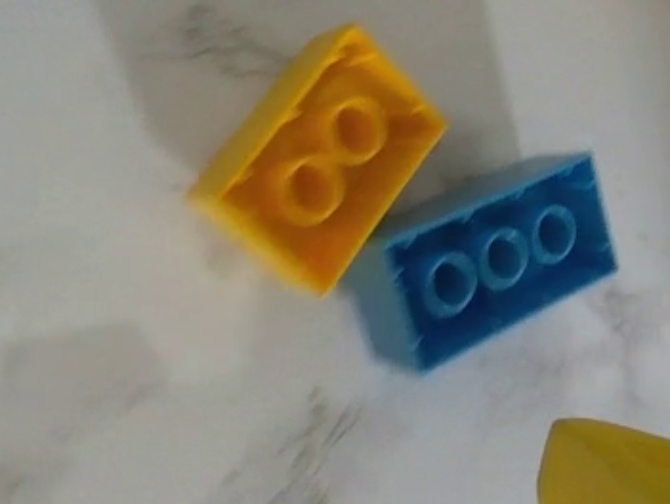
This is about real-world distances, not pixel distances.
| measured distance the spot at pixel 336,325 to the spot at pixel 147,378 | 5 cm |
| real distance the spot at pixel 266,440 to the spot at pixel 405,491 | 4 cm |
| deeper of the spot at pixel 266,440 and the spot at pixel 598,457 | the spot at pixel 266,440 |
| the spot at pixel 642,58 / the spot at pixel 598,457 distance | 17 cm |
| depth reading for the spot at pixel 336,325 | 18 cm |
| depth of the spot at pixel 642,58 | 23 cm |
